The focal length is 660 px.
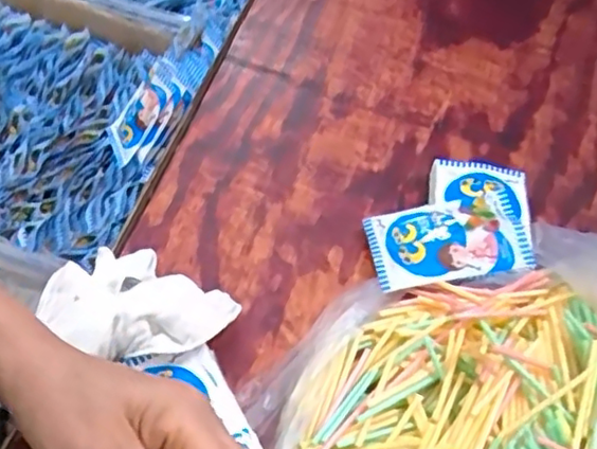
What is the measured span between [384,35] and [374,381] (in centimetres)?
34.3

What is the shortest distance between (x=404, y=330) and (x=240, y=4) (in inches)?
20.35

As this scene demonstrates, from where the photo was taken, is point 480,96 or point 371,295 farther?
point 480,96

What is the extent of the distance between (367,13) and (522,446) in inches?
16.73

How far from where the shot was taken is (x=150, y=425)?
0.280 meters

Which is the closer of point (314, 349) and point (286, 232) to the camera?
point (314, 349)

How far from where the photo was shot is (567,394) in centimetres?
38.1

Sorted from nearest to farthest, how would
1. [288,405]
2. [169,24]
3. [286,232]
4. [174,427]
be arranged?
[174,427] < [288,405] < [286,232] < [169,24]

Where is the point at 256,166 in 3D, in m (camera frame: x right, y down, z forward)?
(-0.033, -0.046, 0.523)

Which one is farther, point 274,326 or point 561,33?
point 561,33

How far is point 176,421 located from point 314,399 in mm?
139

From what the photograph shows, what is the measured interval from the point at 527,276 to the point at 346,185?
0.500 ft

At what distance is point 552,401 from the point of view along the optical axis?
37.7 cm

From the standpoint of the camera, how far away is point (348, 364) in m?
0.428

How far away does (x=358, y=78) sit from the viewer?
58.9cm

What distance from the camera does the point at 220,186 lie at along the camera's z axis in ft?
1.660

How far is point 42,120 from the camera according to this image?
693 millimetres

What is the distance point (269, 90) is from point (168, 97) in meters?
0.111

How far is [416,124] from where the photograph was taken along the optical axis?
1.875 feet

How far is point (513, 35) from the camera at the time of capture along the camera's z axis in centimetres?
64.5

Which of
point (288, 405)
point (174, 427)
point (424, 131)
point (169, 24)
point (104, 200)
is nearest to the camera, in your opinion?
point (174, 427)

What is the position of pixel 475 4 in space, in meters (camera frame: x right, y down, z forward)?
(0.176, -0.218, 0.672)

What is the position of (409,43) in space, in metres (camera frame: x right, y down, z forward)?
(0.102, -0.168, 0.623)
